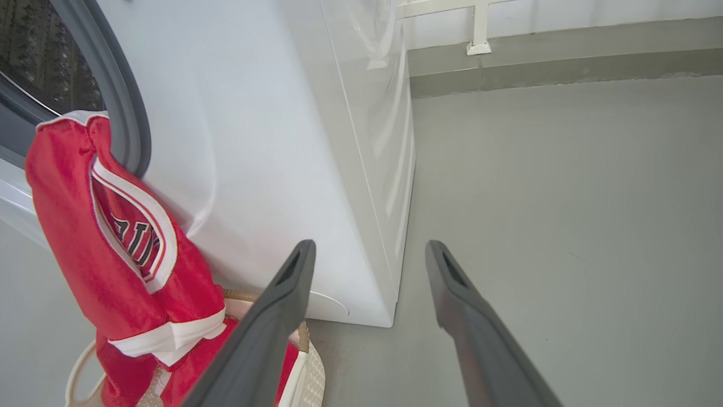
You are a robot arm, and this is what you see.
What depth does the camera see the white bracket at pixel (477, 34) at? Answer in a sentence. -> The white bracket at pixel (477, 34) sits 83.4 cm from the camera.
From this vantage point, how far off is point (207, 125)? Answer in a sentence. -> The estimated depth of point (207, 125) from the camera is 18.5 cm.
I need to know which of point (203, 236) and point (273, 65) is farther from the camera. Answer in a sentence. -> Comparing how far point (203, 236) and point (273, 65) are from the camera, the farther is point (203, 236).
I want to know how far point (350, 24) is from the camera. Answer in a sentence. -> In camera coordinates, point (350, 24) has a depth of 20.7 cm.
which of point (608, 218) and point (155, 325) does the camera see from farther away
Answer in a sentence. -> Measured from the camera, the farther of point (608, 218) and point (155, 325) is point (608, 218).
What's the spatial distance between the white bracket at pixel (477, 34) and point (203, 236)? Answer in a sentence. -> Between the white bracket at pixel (477, 34) and point (203, 236), the distance is 93.9 cm.
